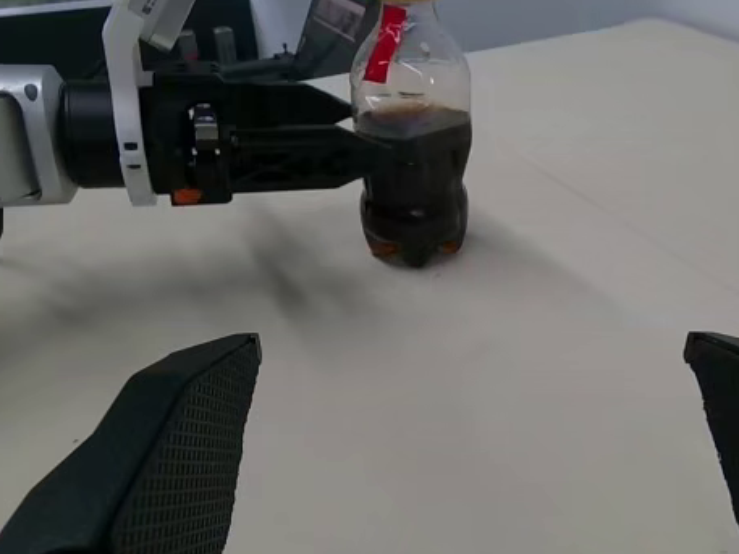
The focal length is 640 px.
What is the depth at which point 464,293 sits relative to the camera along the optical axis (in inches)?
13.61

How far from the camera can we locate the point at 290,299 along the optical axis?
0.350m

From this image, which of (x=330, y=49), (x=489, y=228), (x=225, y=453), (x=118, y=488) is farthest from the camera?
(x=330, y=49)

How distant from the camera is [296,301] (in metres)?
0.348

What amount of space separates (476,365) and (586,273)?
0.332 ft

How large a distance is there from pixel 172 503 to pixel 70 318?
0.314 metres

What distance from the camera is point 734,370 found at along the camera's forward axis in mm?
86

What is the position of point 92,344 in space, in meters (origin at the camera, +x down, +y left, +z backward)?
(0.034, 0.139, -0.329)

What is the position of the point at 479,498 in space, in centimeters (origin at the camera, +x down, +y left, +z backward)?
(8.3, -4.1, -23.4)

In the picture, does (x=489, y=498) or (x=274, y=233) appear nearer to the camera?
(x=489, y=498)

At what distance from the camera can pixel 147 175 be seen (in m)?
0.286

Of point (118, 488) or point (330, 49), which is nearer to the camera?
point (118, 488)

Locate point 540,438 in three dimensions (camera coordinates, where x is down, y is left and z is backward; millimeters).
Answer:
(66, -70, -256)

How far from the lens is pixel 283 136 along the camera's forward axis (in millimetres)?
290

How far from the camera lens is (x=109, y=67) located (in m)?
0.271

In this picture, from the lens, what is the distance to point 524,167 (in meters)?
0.472

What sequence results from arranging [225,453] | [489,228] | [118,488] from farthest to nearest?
[489,228]
[225,453]
[118,488]

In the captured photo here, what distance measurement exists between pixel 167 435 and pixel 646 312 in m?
0.298

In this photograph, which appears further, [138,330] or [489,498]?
[138,330]

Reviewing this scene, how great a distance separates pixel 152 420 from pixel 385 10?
0.273m

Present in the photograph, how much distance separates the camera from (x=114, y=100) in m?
0.274

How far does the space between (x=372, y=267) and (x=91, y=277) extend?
0.543 ft

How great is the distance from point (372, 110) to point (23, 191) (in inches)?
6.33
